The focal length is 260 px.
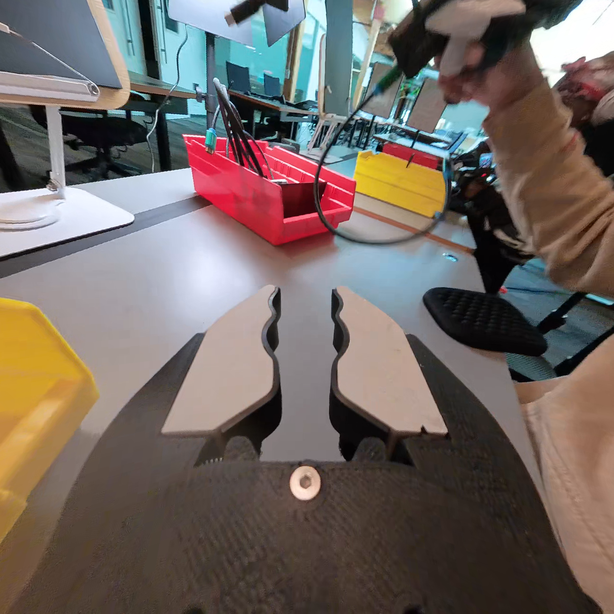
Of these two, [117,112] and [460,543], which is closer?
[460,543]

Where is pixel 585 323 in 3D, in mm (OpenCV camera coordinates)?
(2283, 135, 2112)

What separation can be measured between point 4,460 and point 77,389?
0.041m

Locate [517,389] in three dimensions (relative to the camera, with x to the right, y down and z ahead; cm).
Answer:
(28.2, 11.1, 34.5)

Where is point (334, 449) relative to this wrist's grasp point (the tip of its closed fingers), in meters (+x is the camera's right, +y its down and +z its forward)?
(0.023, 0.127, 0.068)

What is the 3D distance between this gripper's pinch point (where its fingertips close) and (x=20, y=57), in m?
0.408

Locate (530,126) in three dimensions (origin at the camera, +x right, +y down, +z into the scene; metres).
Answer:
(0.295, -0.239, 0.341)

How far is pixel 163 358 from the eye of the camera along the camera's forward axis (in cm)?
24.2

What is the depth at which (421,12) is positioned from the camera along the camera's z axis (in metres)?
0.239

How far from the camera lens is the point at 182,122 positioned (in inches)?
182.29

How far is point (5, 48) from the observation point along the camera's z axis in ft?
0.849

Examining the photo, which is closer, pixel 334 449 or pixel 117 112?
pixel 334 449

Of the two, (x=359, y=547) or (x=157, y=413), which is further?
(x=157, y=413)

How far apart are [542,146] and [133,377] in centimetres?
55.7

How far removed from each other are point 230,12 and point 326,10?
833mm

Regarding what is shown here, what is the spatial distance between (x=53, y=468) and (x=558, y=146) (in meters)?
0.614

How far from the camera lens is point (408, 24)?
0.243 metres

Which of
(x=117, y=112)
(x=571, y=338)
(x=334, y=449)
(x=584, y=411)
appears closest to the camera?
(x=334, y=449)

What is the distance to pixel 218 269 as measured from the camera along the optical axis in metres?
0.365

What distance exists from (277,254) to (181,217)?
0.619 ft

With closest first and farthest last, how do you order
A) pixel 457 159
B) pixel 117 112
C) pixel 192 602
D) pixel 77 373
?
pixel 192 602, pixel 77 373, pixel 457 159, pixel 117 112

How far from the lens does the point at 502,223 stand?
2.929 ft

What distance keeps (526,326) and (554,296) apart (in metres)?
2.782

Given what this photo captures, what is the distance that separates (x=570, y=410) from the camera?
258 mm

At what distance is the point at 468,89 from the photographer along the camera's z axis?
0.318 meters

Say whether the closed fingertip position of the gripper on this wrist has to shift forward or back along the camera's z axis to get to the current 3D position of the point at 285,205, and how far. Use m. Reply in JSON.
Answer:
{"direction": "forward", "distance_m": 0.356}

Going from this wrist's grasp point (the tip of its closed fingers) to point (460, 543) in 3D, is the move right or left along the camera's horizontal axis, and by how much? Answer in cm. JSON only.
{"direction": "right", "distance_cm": 2.6}
